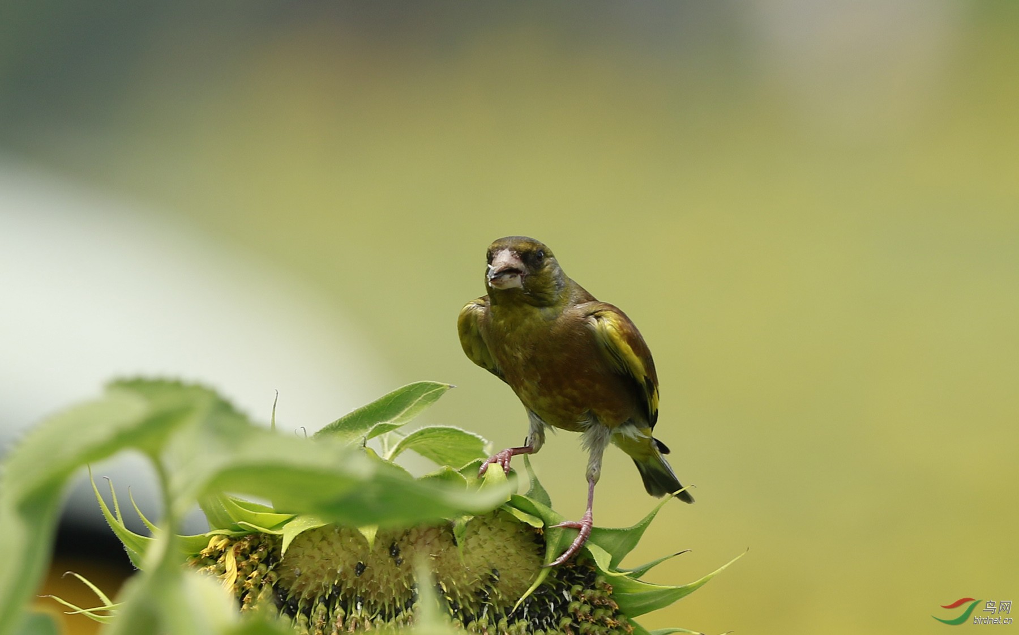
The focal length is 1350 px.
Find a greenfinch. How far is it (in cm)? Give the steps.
Position in the image: (568, 367)
Opposite edges: (488, 248), (653, 495)
Apparent span = sqrt((653 - 488)^2 + (495 - 248)^2) = 297 px
Actual span ≈ 10.7 cm
Depth = focal length * actual span / apparent span = 1350 * 10.7 / 297 = 48.6 cm
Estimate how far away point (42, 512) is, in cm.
21.7
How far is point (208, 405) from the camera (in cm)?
21.8
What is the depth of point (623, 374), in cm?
49.0
